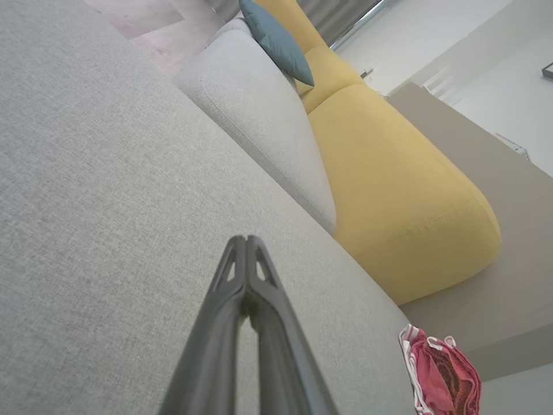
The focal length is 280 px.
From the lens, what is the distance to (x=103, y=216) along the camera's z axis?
175 millimetres

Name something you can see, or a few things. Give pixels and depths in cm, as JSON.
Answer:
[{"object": "garment", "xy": [443, 374], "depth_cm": 45.3}]

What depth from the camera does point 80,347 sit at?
0.130m

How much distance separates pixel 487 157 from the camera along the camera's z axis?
3.656ft

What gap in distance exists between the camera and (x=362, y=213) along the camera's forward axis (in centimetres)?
86.1

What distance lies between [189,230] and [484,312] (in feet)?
2.896

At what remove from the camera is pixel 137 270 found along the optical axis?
0.175 m

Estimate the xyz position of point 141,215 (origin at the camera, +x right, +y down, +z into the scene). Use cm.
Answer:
(-10.1, 0.6, 20.0)

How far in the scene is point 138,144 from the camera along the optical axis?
9.46 inches

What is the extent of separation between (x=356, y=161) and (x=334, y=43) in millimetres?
2905

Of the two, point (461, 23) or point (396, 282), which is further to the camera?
point (461, 23)

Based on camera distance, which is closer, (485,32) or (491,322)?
(491,322)

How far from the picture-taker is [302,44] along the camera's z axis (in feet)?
8.480

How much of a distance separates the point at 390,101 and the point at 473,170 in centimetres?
87.8

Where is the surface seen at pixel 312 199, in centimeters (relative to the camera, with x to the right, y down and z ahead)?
(9.1, -1.9, 74.3)

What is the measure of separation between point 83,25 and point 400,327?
2.298ft

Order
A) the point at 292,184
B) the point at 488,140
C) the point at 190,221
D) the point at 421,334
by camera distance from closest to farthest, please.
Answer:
1. the point at 190,221
2. the point at 421,334
3. the point at 292,184
4. the point at 488,140

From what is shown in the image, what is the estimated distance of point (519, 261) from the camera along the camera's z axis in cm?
81.7
